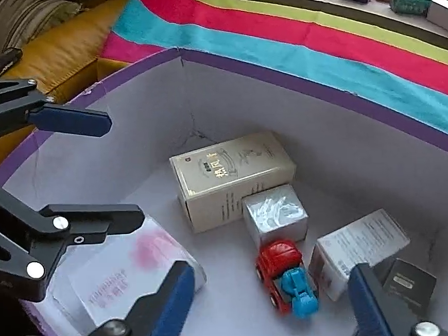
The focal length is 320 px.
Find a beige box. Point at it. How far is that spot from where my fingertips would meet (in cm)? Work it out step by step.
Where the fingertips would meet: pixel (271, 274), depth ≈ 12.9 cm
Beige box: pixel (217, 175), depth ≈ 24.8 cm
Forward = object depth − fingertip depth = 24.8 − 12.9 = 11.9 cm
Right of the fingertips ≈ -4.2 cm
Down from the fingertips ≈ -4.6 cm
Straight-line distance = √(forward² + right² + down²) = √(11.9² + (-4.2)² + (-4.6)²) = 13.4 cm
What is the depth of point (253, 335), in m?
0.211
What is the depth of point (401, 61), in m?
0.308
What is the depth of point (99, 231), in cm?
14.2
